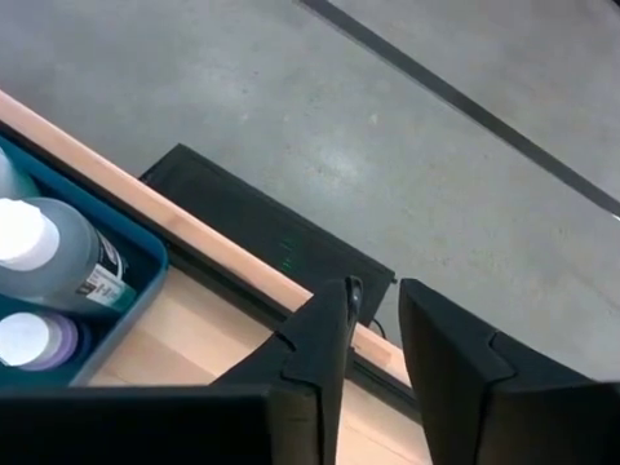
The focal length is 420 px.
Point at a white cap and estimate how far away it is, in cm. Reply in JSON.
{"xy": [12, 233], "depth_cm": 17.3}
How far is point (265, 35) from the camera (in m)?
1.421
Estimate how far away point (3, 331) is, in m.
0.216
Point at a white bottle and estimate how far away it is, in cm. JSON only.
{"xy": [47, 260], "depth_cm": 18.7}
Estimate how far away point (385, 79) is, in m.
1.490
